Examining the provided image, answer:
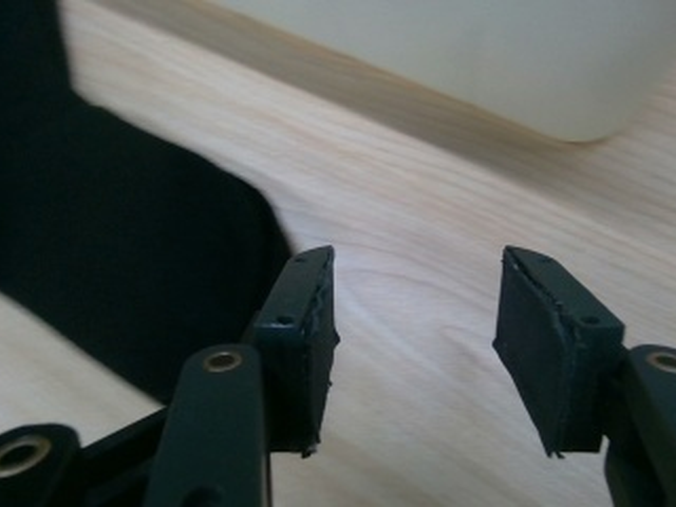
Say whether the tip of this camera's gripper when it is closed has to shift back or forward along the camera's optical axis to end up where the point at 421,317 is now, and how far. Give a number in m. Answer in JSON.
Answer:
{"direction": "forward", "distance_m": 0.042}

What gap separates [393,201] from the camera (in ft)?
0.563

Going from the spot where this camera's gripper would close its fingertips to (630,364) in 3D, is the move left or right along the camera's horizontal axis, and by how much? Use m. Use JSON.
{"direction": "right", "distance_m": 0.024}

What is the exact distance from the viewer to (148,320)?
169 mm

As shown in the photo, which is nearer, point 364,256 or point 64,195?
point 364,256

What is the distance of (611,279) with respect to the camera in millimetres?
148

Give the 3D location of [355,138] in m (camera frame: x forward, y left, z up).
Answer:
(0.185, -0.008, 0.046)

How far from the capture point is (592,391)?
6.8 centimetres

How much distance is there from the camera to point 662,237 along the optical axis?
15.0 centimetres

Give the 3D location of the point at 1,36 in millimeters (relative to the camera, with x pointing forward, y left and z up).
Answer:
(238, 163, 106)

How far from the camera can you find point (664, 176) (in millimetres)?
158

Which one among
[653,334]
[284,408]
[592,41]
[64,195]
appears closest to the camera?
[284,408]

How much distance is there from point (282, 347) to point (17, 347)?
0.145m

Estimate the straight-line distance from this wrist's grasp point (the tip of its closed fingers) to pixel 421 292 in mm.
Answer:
47

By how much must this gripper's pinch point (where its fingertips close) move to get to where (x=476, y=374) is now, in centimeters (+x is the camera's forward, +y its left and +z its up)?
(3.3, -2.6, -3.1)

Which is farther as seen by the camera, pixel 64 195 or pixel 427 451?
pixel 64 195

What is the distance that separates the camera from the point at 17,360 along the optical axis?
172 millimetres

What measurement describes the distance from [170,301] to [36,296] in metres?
0.052

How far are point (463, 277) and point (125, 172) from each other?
14.2 centimetres

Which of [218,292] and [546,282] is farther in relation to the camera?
[218,292]

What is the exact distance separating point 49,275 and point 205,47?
11.9 cm

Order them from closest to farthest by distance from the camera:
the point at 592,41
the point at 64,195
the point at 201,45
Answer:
the point at 592,41
the point at 64,195
the point at 201,45

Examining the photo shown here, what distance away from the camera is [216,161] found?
0.191 metres

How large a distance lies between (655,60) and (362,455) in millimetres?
143

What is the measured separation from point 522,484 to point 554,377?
7.8 cm

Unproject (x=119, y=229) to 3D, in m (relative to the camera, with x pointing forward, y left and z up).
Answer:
(0.186, 0.084, 0.009)

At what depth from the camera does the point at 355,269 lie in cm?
16.4
